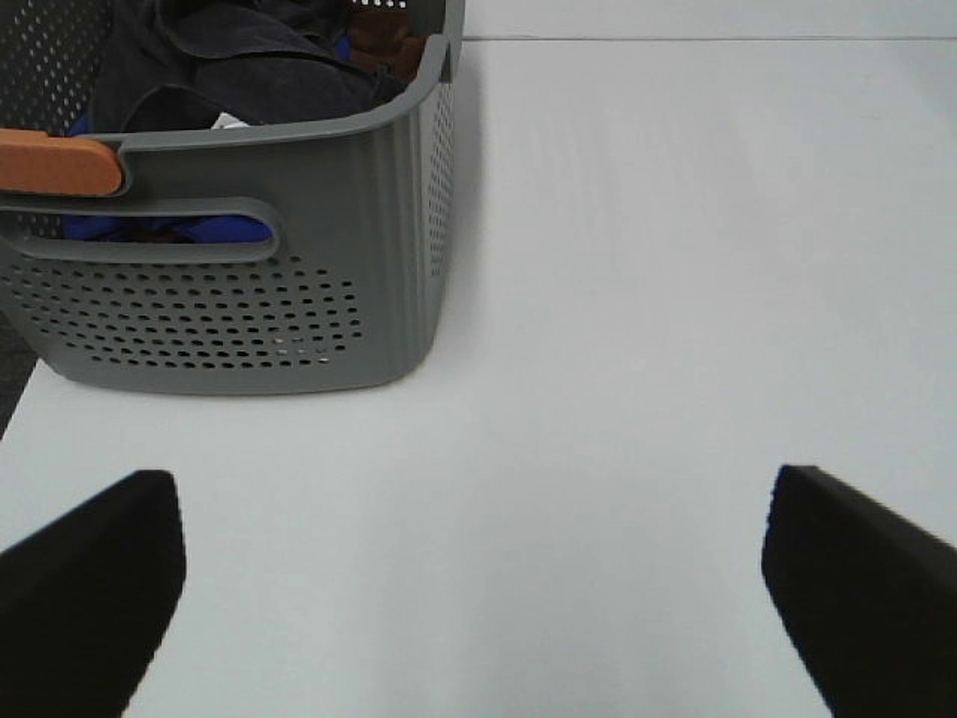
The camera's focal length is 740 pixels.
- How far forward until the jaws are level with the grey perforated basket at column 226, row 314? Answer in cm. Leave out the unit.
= 24.6
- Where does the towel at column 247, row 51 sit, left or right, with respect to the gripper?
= left
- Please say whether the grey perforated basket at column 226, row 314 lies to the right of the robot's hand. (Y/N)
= N
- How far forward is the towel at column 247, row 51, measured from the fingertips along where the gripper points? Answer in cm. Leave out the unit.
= 41.3
